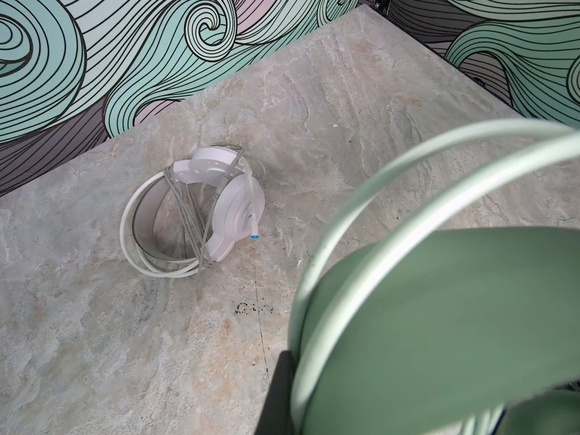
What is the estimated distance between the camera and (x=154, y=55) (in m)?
0.479

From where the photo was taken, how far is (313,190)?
440 mm

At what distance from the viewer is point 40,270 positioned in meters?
0.403

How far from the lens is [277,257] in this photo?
1.293ft

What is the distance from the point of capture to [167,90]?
1.744ft

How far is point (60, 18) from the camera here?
37.9 centimetres

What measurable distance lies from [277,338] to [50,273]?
38.2 centimetres

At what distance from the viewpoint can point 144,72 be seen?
0.487 m

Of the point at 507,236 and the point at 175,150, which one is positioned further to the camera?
the point at 175,150

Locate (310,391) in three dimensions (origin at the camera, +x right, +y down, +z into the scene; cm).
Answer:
(0.5, 4.1, 6.1)

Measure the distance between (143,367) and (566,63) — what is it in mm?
873

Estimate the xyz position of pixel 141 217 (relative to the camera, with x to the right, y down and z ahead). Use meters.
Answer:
(-0.237, 0.001, 0.397)

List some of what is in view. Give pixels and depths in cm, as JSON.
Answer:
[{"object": "white headphones", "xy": [194, 210], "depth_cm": 43.5}, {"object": "green headband strap", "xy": [480, 320], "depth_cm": 5.6}]

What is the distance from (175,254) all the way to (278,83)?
0.398m

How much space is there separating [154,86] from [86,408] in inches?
20.68

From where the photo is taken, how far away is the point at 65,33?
0.392 metres

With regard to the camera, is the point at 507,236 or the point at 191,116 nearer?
the point at 507,236

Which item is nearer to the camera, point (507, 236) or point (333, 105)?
point (507, 236)
